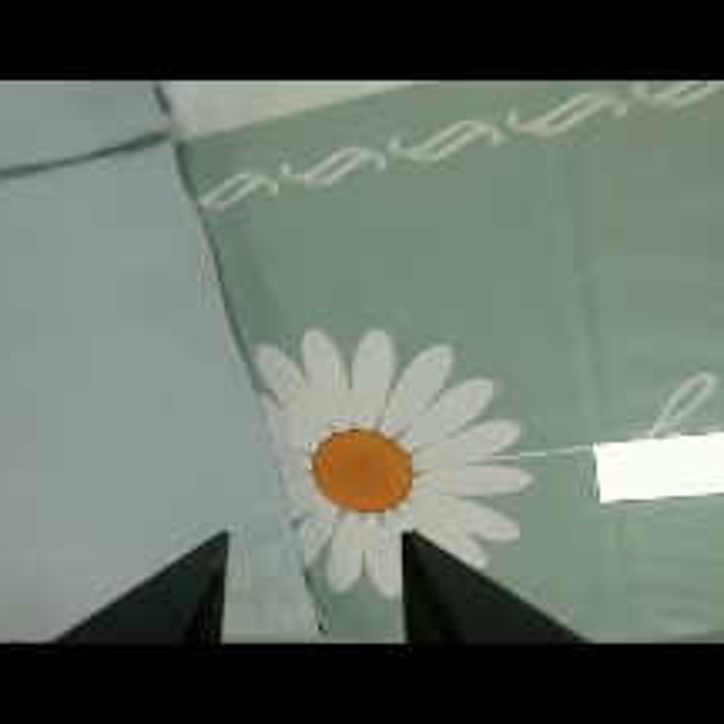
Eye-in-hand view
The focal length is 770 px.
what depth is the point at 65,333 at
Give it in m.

0.285 metres

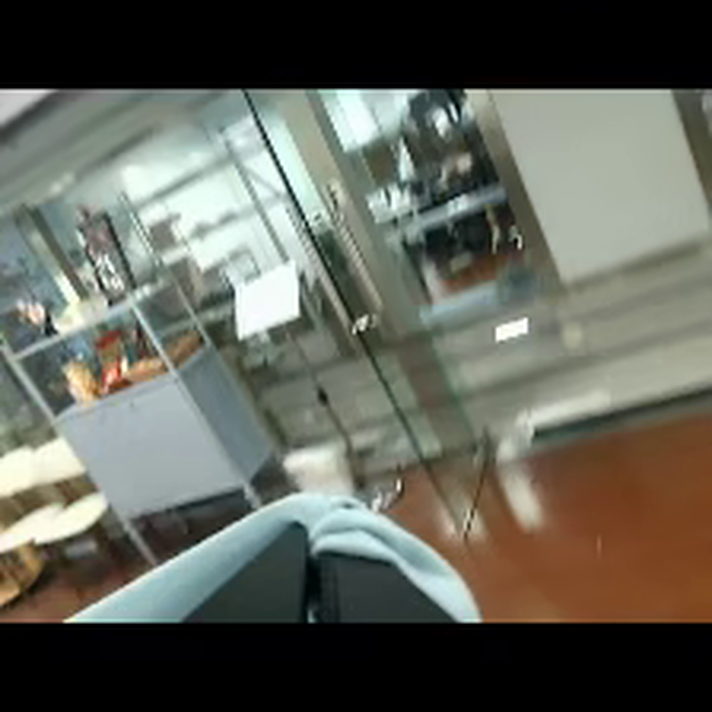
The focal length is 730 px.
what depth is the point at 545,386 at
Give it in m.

2.496 metres

